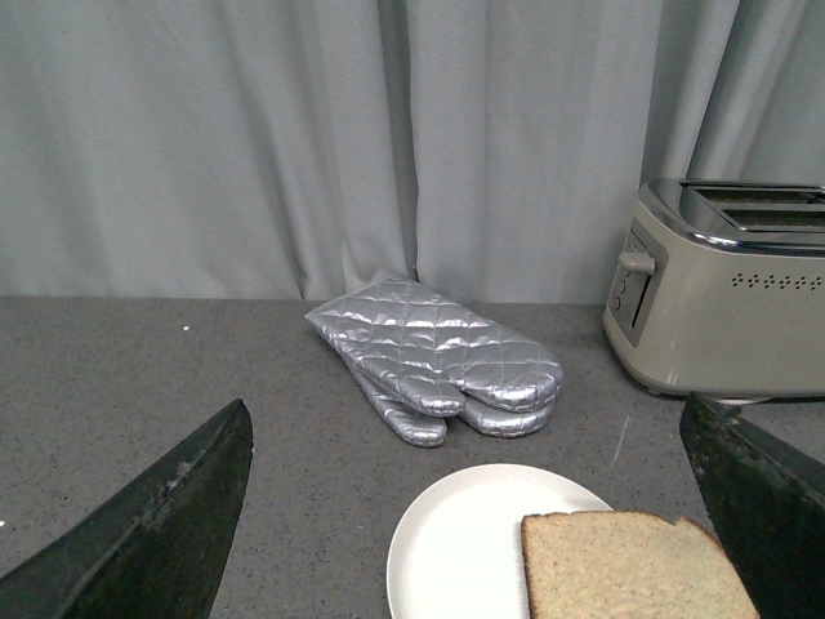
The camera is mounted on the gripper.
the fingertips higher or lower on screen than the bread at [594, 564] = higher
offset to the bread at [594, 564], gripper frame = 11.9 cm right, then 26.4 cm down, then 14.5 cm forward
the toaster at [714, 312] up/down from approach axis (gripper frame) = 16.1 cm down
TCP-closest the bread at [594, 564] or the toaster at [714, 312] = the bread
